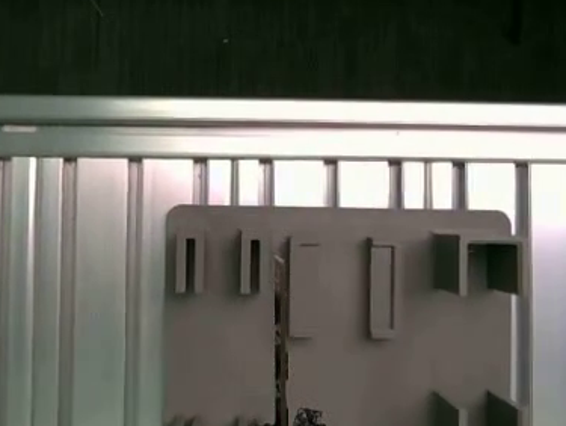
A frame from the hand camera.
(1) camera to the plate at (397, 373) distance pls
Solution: approximately 0.361 metres
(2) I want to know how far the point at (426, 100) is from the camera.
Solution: approximately 1.178 metres
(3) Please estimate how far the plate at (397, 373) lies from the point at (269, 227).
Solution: approximately 0.116 metres
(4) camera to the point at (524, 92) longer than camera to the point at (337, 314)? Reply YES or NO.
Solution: YES
